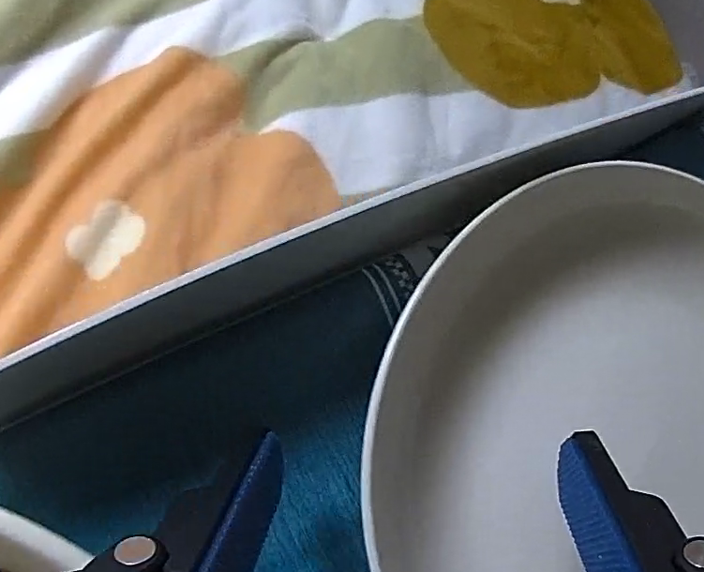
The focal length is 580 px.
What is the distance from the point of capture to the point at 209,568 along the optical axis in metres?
0.076

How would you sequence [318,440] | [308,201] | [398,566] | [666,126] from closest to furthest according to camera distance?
[398,566], [318,440], [666,126], [308,201]

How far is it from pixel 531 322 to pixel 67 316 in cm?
26.6

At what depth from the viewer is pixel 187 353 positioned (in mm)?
140

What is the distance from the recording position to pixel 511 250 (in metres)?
0.143

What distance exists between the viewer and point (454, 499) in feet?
0.442

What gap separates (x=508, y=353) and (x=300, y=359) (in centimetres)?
5.5

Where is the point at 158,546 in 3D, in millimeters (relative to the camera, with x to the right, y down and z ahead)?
(-30, 38, 77)

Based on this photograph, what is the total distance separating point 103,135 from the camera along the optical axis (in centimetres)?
34.3

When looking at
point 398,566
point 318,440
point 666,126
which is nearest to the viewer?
point 398,566

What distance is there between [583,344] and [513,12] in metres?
0.370

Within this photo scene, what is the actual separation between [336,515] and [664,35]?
497 millimetres

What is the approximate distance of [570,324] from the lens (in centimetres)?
15.4

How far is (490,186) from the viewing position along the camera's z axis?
5.70 inches

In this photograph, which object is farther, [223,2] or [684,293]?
[223,2]

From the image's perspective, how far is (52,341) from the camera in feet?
0.346

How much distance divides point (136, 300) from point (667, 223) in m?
0.144

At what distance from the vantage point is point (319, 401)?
143 mm

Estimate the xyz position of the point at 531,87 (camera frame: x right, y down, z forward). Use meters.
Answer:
(0.134, -0.153, 0.409)

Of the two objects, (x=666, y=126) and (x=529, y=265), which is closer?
(x=529, y=265)

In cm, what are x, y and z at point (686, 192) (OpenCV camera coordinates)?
(9.7, -2.8, 14.8)

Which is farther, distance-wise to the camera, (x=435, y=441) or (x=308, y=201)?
(x=308, y=201)

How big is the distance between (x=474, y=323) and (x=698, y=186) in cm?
8.2
